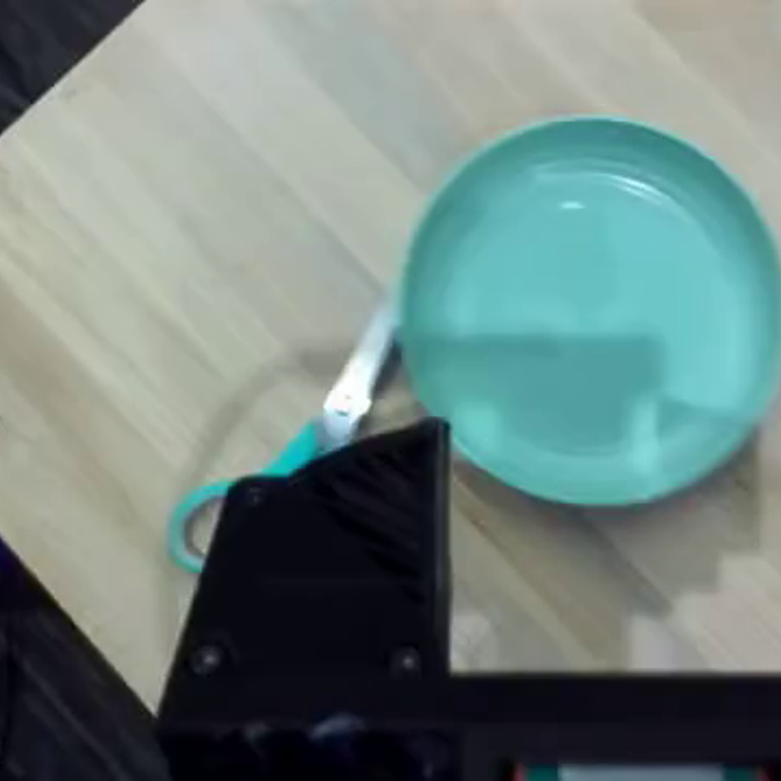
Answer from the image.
Prompt: Please work out how wide the teal plate is. Measure in cm.
Response: around 18.1 centimeters

Prompt: Estimate the distance that separates the scissors located at (313, 434) and the teal plate located at (595, 304). Measure in cm.
Response: around 15.2 centimeters

